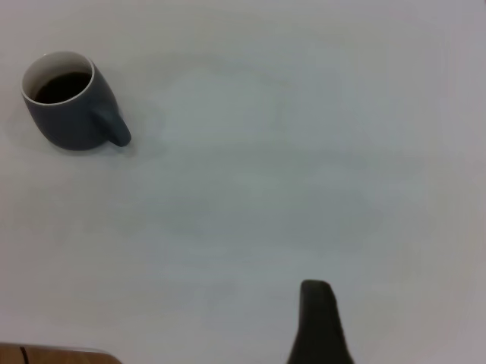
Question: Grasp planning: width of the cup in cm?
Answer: 9.0 cm

